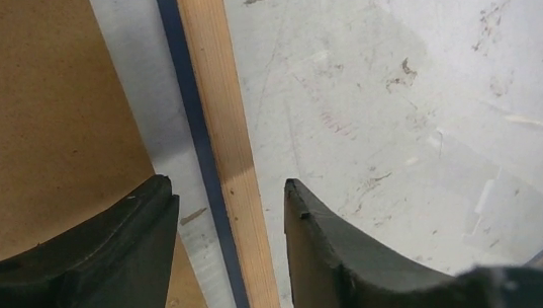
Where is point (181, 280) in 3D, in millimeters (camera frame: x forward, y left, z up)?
(189, 39, -54)

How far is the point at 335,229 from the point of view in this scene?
0.098 meters

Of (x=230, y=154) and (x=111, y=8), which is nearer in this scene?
(x=111, y=8)

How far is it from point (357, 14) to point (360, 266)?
0.459ft

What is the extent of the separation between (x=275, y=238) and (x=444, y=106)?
4.82 inches

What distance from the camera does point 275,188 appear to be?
20.3 centimetres

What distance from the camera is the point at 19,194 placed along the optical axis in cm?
13.6

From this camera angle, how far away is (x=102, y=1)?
0.129 m

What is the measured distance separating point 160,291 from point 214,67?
76mm

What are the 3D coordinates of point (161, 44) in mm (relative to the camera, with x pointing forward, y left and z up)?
(144, 37, 37)

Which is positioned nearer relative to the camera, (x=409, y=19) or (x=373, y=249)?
(x=373, y=249)

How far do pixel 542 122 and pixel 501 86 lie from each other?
7.5cm

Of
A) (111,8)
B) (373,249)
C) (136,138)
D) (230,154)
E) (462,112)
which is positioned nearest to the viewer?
(373,249)

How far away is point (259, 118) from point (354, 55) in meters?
0.054

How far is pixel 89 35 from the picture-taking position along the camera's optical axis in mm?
129

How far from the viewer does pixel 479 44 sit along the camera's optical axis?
24.7 cm

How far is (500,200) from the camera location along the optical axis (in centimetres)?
33.7

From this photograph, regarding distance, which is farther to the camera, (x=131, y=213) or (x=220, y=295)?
(x=220, y=295)

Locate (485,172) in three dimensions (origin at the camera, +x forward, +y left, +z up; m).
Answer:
(0.309, -0.146, -0.012)

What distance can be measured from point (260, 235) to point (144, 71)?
95 mm

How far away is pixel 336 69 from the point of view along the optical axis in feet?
0.641

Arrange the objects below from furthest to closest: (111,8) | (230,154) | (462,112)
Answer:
(462,112)
(230,154)
(111,8)

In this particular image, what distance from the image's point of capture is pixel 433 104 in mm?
245
